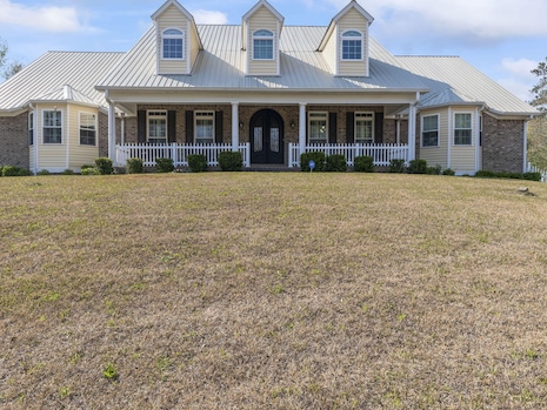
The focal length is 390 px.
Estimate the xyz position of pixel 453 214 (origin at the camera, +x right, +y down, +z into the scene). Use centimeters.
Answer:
(337, 17, 752)

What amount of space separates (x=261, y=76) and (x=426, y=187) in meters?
8.53

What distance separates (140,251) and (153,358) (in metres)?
2.22

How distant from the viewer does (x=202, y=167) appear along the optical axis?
46.9 feet

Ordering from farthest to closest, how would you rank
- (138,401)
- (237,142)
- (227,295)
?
(237,142), (227,295), (138,401)

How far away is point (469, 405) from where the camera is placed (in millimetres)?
2990

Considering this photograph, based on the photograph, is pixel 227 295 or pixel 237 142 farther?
pixel 237 142

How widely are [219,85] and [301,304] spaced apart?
40.1 ft

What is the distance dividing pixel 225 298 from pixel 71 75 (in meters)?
19.2

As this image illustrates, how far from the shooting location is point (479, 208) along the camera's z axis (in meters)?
8.06

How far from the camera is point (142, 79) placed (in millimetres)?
14795

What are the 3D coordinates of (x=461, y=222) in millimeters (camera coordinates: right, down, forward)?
(3287, 302, 7031)

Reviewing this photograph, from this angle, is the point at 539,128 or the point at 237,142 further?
the point at 539,128

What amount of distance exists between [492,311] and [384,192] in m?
5.29

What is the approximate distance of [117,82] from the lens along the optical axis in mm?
14421

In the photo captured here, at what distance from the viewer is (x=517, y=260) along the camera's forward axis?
555cm

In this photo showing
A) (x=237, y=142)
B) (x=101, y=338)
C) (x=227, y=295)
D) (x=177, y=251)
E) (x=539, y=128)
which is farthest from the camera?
(x=539, y=128)

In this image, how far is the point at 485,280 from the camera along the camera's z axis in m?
4.93

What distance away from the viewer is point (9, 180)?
10.9 meters

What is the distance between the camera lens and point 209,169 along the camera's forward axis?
14.9 metres

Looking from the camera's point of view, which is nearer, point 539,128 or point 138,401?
point 138,401

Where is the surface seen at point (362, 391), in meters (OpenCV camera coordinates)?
(0.69, 1.44, 3.10)

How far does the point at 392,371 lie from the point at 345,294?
1.24 m
